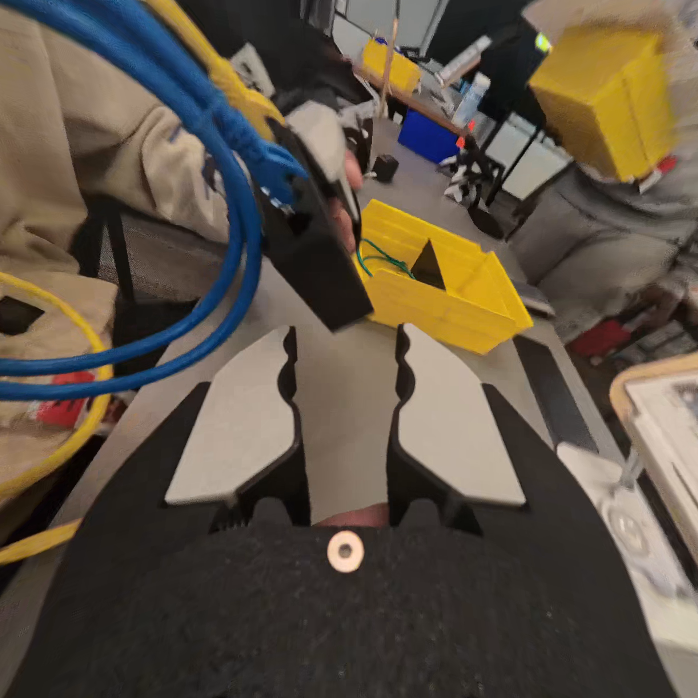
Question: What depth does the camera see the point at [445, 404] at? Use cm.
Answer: 8.4

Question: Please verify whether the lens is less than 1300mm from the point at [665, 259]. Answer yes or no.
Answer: yes

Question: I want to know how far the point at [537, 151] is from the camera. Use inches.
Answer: 171.0

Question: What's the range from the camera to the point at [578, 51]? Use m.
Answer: 0.318

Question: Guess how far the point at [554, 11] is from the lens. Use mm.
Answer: 333

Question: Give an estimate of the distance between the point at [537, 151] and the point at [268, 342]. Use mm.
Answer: 5872

